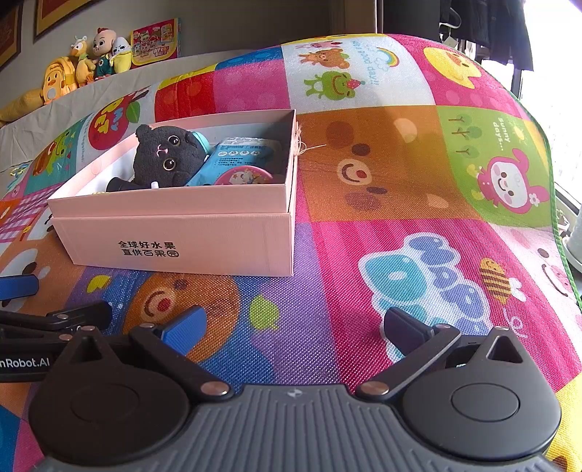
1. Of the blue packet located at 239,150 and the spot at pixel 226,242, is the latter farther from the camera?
no
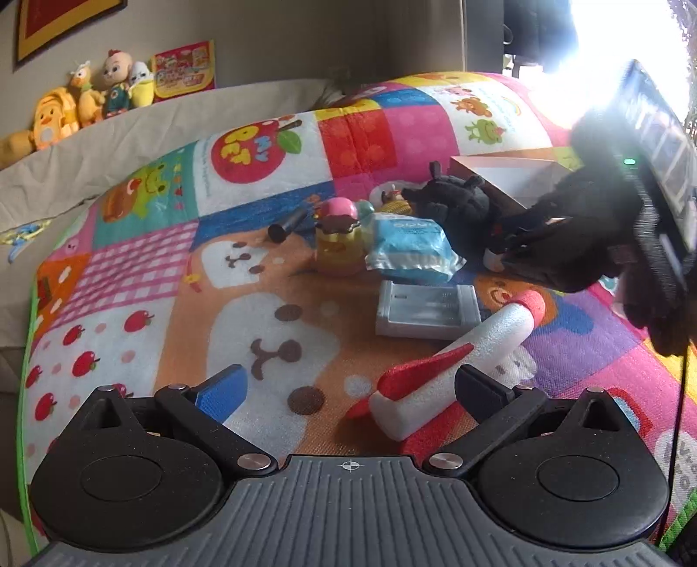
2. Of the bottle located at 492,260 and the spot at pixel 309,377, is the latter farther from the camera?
no
